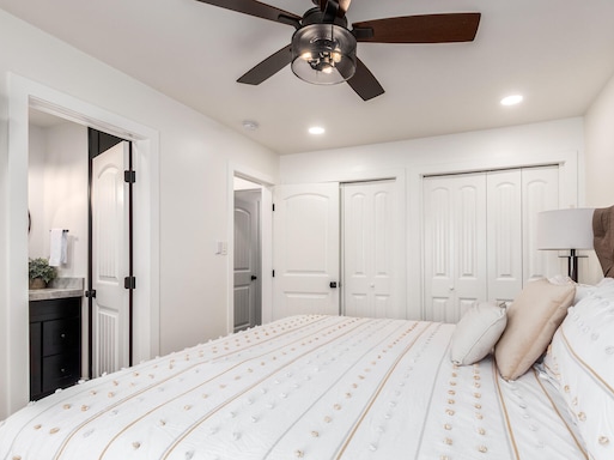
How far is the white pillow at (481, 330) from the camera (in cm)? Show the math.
Edges: (494, 302), (459, 366)
Real span ≈ 30.1 cm
Span in pixels = √((494 − 459)² + (366 − 302)²) = 73 px
Focal length ≈ 340 px
Distance from the camera = focal length × real span / span in pixels = 340 × 30.1 / 73 = 140.2 cm
